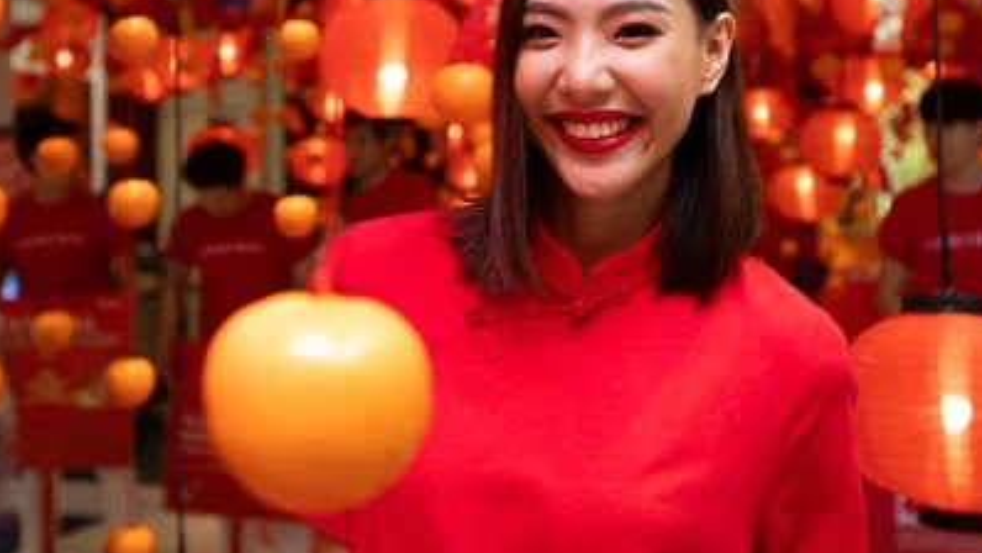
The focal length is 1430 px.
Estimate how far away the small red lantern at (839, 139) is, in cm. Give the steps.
Endpoints: (798, 143), (880, 143)
Physical span ≈ 21.5 cm
Span in pixels = 880 − 798 = 82 px
Depth = focal length × physical span / span in pixels = 1430 × 21.5 / 82 = 374.9 cm
